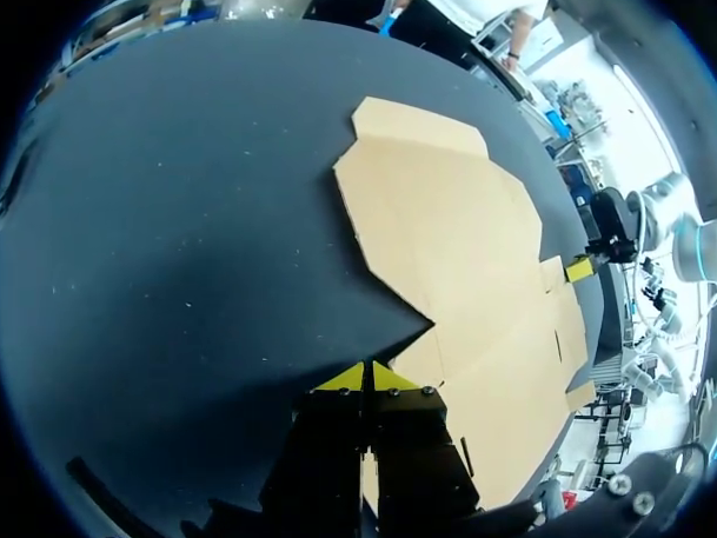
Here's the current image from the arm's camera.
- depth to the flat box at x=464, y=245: 177mm
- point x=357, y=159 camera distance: 152mm
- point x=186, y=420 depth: 76mm
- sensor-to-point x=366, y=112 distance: 168mm
